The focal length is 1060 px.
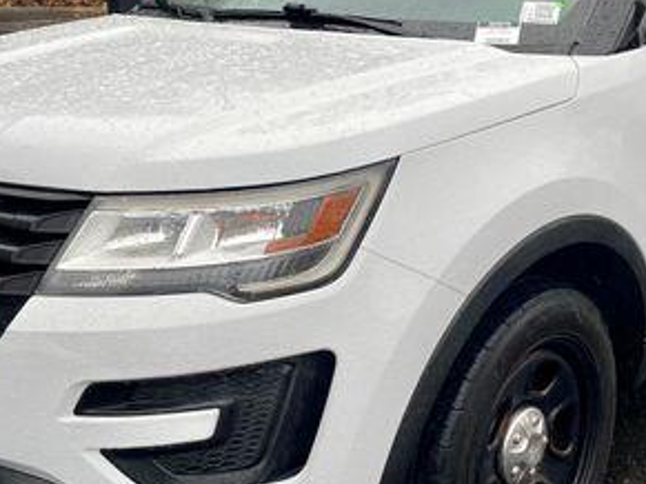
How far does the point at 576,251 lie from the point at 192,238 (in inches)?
41.4

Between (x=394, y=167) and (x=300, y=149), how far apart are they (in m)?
0.20

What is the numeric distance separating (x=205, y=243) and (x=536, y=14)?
3.89 ft

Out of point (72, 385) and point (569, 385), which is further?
point (569, 385)

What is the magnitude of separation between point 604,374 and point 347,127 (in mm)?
1104

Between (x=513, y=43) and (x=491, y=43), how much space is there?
6 cm

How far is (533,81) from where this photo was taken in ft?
7.69

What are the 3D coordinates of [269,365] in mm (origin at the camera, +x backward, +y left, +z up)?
(-1930, 95, -221)

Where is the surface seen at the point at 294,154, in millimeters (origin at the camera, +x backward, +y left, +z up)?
(-1959, 53, 163)

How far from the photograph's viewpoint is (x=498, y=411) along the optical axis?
2.45m

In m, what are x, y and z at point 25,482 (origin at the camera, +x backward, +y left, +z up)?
(-2.00, 0.55, -0.44)

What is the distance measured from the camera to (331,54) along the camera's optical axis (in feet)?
8.36

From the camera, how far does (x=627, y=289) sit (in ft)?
9.00

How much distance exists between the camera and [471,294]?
2162mm

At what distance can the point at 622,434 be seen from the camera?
11.4 feet

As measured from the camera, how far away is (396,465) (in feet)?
6.91

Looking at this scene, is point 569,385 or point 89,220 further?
point 569,385

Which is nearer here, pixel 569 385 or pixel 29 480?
pixel 29 480

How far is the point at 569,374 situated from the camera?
2.66 meters

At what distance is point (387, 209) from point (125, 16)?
172 cm

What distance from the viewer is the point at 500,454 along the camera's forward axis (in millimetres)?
2471
